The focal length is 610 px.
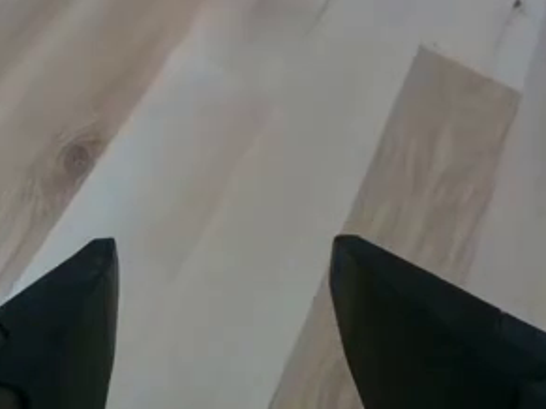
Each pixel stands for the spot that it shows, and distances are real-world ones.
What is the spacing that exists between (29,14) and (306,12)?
0.381 feet

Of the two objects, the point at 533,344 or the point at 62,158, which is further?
the point at 62,158

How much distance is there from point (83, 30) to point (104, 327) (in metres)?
0.172

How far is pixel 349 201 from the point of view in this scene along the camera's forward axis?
228 mm

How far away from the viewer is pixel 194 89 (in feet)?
0.759

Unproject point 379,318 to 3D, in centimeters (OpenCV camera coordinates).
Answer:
(1.5, 1.6, 9.1)

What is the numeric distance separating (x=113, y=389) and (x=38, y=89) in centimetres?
11.1

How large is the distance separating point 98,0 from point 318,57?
3.66 inches

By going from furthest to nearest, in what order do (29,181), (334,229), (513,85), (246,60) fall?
1. (513,85)
2. (246,60)
3. (334,229)
4. (29,181)

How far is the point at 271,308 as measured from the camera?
0.204 m

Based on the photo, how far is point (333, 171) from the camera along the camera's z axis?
23.2 cm

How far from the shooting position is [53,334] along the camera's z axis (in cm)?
6.7

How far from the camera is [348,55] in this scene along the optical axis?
0.841 feet

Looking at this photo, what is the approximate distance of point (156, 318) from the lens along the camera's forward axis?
0.634 ft

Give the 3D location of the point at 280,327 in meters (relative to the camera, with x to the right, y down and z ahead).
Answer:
(0.002, 0.039, 0.203)

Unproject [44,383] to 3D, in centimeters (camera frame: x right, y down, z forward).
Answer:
(-2.4, 1.9, 6.3)

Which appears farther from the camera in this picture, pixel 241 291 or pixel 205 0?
pixel 205 0

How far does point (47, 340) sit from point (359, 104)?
0.199 meters

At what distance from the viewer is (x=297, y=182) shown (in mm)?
226

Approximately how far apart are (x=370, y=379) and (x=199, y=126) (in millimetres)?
147

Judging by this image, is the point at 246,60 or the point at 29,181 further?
the point at 246,60

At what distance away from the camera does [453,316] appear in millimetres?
79

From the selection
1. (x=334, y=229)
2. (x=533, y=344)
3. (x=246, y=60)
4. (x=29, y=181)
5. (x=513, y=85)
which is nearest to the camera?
(x=533, y=344)
